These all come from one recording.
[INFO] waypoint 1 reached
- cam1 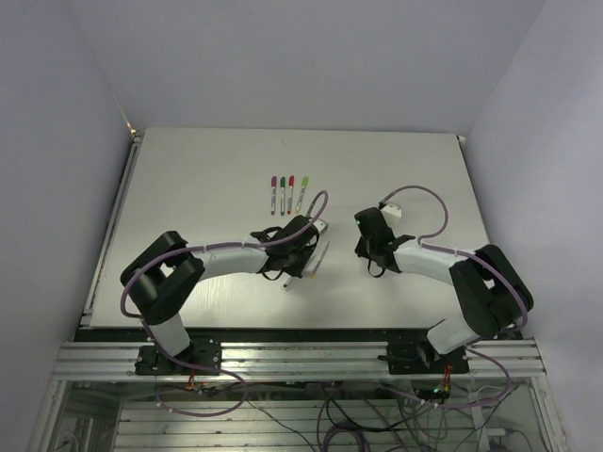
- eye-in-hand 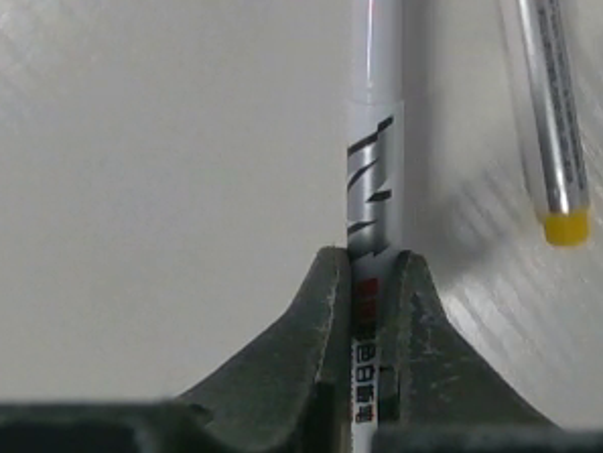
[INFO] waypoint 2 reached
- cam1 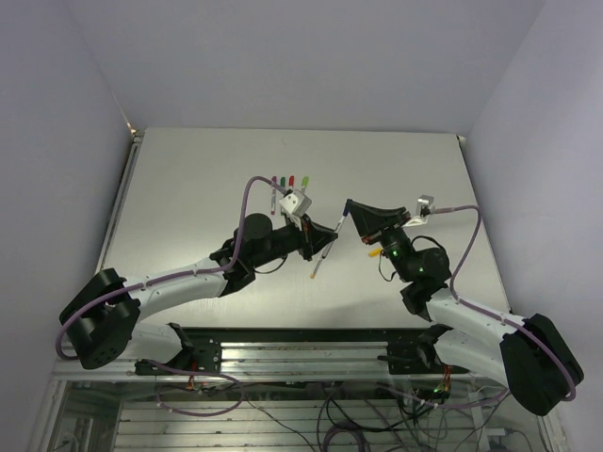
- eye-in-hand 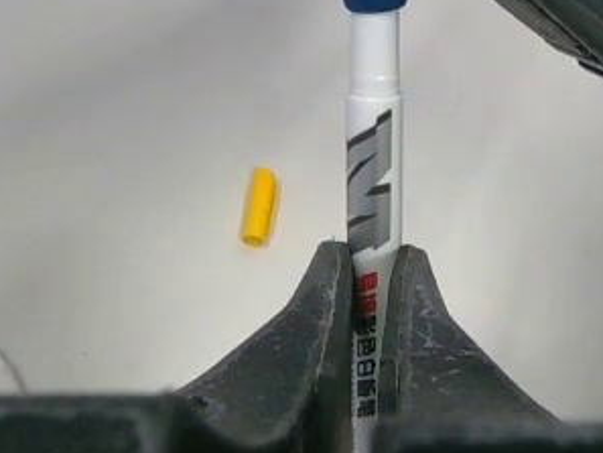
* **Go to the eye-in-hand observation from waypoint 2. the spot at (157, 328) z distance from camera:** 0.367m.
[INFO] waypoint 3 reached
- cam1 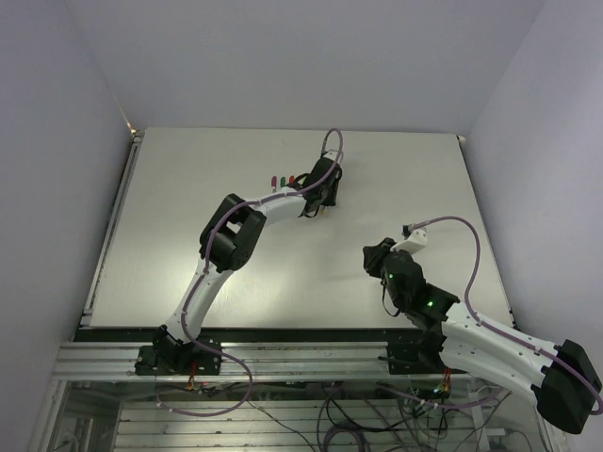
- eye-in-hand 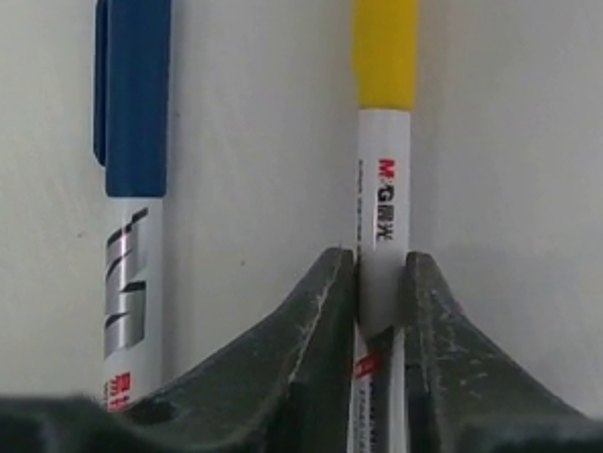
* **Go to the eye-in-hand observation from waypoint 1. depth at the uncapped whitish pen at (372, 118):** 0.135m.
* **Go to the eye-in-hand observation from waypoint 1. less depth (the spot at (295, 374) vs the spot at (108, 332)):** The spot at (295, 374).
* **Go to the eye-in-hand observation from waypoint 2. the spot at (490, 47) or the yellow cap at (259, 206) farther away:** The spot at (490, 47).
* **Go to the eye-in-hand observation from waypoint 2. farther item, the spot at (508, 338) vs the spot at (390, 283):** The spot at (508, 338).
